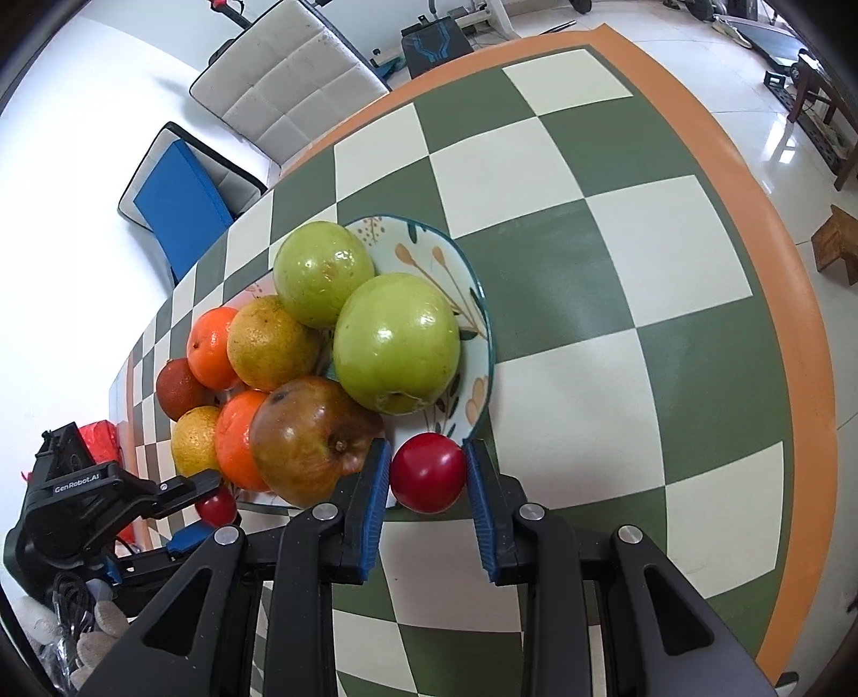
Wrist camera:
the dark red apple at [427, 470] est. width (m) = 0.026
the dark red apple at [427, 470] depth value (m) = 0.107
